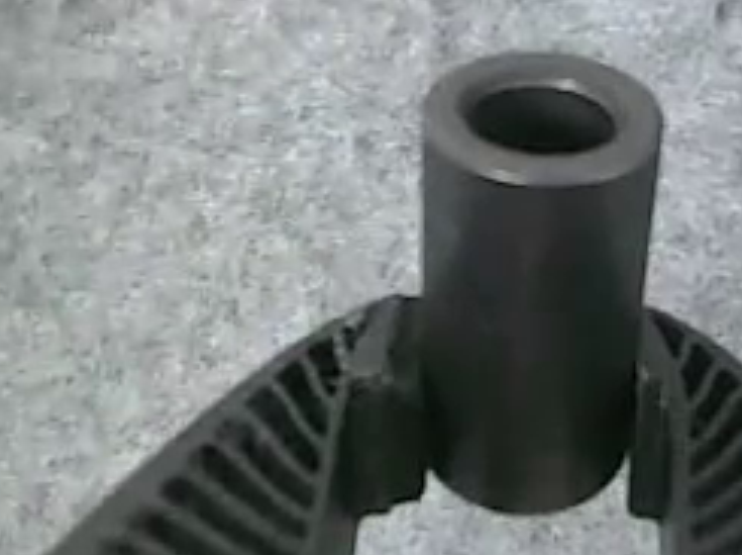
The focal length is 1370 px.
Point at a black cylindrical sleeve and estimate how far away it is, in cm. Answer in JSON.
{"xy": [543, 210], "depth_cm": 10.8}
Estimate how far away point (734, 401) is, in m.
0.12
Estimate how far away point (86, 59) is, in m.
0.27
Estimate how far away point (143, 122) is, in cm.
26.4
